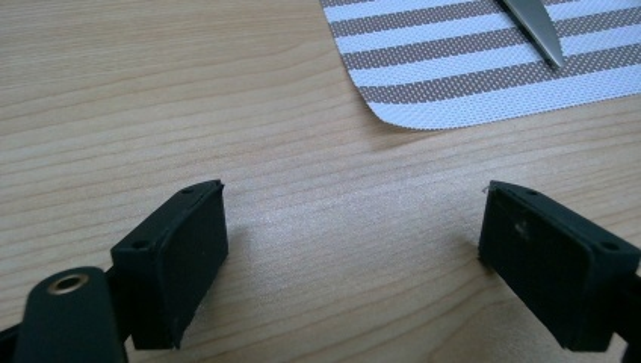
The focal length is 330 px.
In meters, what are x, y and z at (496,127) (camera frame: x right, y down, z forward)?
(0.067, -0.021, 0.124)

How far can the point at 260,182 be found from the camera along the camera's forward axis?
0.113 metres

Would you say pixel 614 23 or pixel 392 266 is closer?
pixel 392 266

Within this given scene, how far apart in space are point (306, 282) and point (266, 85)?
8.0cm

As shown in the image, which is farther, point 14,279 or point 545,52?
point 545,52

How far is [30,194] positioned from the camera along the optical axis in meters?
0.111

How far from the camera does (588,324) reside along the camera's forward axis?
60 mm

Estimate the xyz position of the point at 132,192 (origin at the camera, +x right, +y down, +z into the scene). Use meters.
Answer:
(-0.064, 0.004, 0.111)

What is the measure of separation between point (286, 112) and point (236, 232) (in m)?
0.050

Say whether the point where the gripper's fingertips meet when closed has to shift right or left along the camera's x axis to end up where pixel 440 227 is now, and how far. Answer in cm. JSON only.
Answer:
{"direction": "right", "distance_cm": 2.9}

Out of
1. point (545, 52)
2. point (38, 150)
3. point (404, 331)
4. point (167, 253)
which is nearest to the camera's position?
point (167, 253)

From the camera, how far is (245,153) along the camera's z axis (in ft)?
0.390

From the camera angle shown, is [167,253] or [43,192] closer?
[167,253]

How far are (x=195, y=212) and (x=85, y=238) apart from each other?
5.8cm

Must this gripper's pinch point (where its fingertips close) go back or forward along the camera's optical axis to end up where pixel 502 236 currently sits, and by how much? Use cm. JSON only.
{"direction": "back", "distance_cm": 3.2}

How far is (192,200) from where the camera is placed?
76 mm

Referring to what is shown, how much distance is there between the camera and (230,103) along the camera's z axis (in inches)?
5.11

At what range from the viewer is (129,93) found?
132 millimetres

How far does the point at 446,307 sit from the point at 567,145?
0.257 feet

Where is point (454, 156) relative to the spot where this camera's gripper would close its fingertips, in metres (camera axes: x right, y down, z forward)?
(0.039, -0.017, 0.005)

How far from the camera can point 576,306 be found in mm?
60

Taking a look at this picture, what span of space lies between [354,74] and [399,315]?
9.3cm

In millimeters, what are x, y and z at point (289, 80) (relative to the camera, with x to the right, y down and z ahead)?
(-13, -42, 135)

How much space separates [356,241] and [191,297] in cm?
5.2

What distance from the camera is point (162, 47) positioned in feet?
0.474

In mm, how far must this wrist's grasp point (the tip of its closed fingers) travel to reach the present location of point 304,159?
22

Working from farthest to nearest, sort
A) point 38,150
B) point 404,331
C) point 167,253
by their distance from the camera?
point 38,150 > point 404,331 > point 167,253
